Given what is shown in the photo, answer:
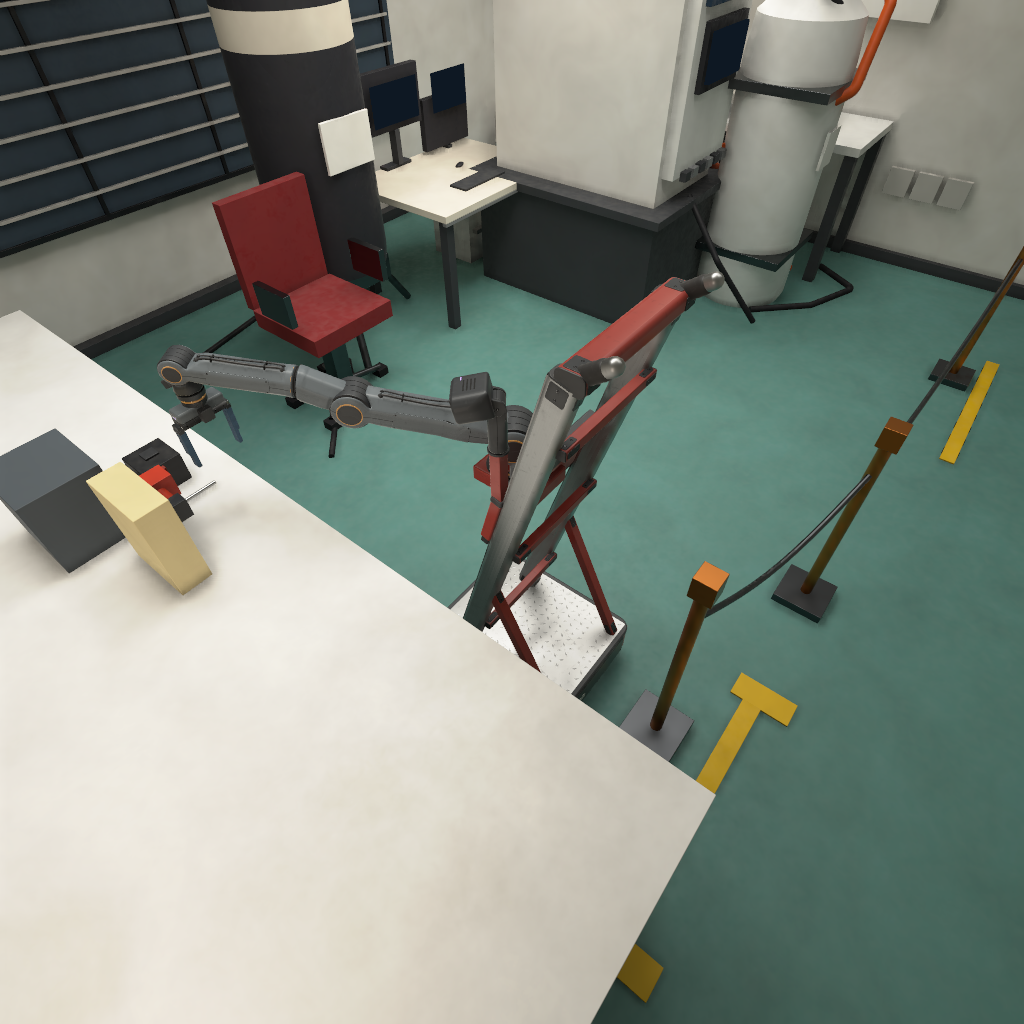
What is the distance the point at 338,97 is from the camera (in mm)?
2968

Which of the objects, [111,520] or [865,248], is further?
[865,248]

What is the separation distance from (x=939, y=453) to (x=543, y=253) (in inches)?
102.66

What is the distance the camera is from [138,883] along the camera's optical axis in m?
1.189

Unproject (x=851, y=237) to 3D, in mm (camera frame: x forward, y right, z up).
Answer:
(4740, 2572, 2079)

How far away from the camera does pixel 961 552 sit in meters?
2.793

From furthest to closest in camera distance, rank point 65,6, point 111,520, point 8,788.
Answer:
point 65,6
point 111,520
point 8,788

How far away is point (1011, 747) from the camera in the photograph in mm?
2199

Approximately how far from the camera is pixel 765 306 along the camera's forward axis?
13.773 ft

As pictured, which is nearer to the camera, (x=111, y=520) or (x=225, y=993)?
(x=225, y=993)

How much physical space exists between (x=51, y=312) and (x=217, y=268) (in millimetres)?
1077

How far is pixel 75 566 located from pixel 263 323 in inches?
73.12

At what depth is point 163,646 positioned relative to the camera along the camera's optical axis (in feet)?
5.048

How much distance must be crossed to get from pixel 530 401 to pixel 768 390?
1380 millimetres

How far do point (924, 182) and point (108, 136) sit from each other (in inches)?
200.02

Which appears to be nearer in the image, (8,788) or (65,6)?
(8,788)

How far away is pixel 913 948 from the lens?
1807mm

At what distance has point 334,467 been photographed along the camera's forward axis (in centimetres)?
321.4

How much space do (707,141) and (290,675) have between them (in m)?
3.661

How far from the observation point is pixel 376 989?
107.6 centimetres

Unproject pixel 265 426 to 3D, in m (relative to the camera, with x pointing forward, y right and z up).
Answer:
(3.444, -1.357, 0.471)

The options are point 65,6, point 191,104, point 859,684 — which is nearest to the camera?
point 859,684

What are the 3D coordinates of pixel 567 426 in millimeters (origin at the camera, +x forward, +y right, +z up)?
(1218, 108, 166)
